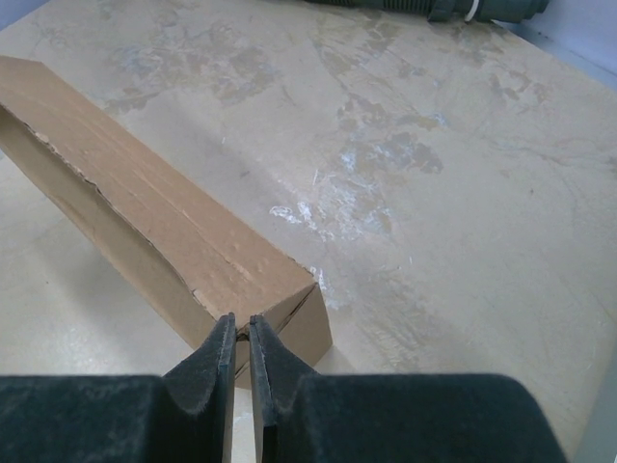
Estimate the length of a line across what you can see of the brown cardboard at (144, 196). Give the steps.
Real span ~ 6.3 cm
Edge pixels: (101, 252), (169, 165)
Span in the image = sqrt((169 - 101)**2 + (252 - 165)**2) = 110 px
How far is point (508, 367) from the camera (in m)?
0.323
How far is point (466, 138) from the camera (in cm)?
41.2
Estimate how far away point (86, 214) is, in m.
0.246
